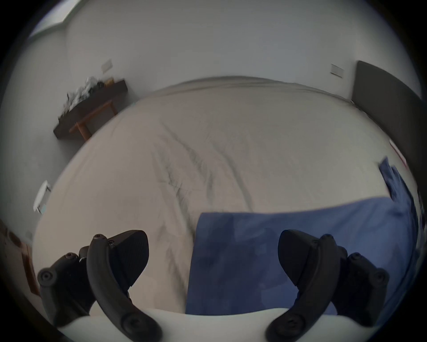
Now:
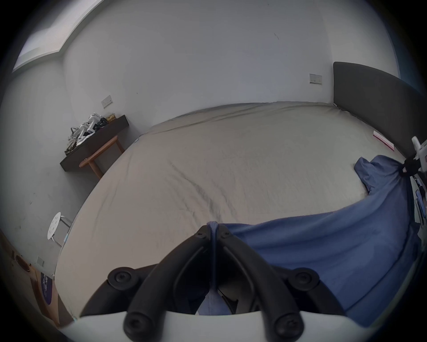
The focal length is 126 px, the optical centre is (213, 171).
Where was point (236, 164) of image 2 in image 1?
[250, 129]
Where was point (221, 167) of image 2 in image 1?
[229, 130]
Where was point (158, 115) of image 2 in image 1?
[160, 81]
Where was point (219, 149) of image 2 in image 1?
[227, 112]
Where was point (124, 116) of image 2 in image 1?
[123, 80]
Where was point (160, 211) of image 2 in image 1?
[132, 183]
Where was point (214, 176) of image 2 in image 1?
[219, 140]
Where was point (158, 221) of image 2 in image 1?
[127, 197]
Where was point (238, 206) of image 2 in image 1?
[254, 187]
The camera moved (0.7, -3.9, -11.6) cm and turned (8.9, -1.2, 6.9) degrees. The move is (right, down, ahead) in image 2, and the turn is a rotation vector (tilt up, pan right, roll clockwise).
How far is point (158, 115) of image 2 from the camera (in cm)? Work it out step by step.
Match in image 1: (160, 81)
Lens distortion: too large to triangulate
Estimated depth ~ 109.4 cm
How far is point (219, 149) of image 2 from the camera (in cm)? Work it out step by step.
Match in image 1: (227, 112)
Lens distortion: too large to triangulate
Estimated depth ~ 48.9 cm
